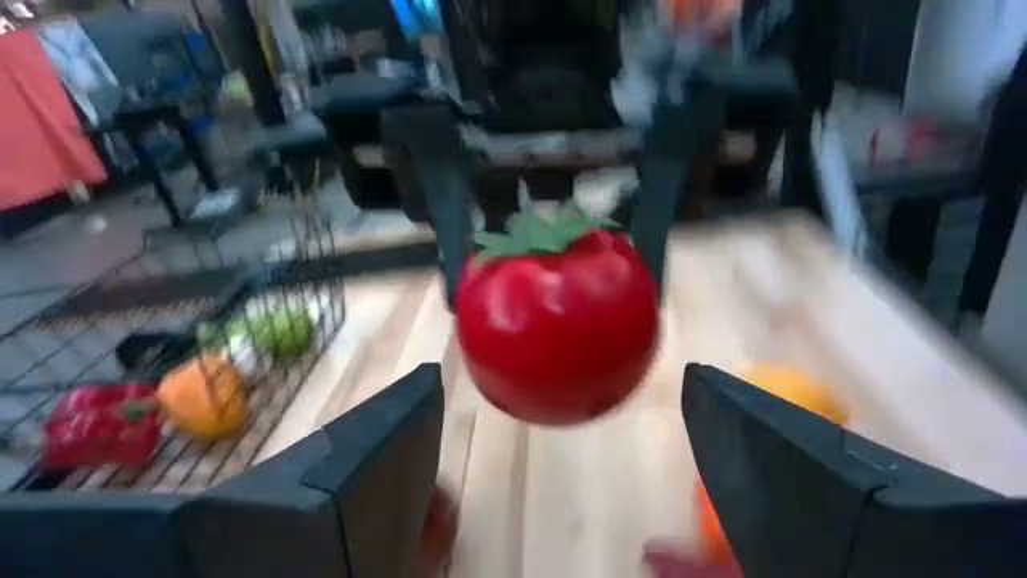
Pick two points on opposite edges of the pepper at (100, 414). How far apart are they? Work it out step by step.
Real size ≈ 6.1 cm
Edges: (100, 386), (102, 463)
Size in the image = √((102 - 100)² + (463 - 386)²) = 77 px
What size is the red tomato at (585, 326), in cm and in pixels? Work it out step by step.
Real size ≈ 5.9 cm
Edges: (466, 361), (656, 306)
Size in the image = √((656 - 466)² + (361 - 306)²) = 198 px
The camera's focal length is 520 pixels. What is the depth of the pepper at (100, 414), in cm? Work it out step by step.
Depth = focal length × real size / size in the image = 520 × 6.1 / 77 = 41.2 cm
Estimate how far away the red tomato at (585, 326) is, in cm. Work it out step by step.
Depth = focal length × real size / size in the image = 520 × 5.9 / 198 = 15.5 cm
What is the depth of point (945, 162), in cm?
60.6
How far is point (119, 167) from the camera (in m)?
5.096
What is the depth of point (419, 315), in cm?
57.6
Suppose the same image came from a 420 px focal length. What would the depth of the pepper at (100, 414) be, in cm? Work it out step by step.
Depth = focal length × real size / size in the image = 420 × 6.1 / 77 = 33.3 cm
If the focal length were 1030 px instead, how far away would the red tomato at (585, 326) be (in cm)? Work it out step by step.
Depth = focal length × real size / size in the image = 1030 × 5.9 / 198 = 30.7 cm
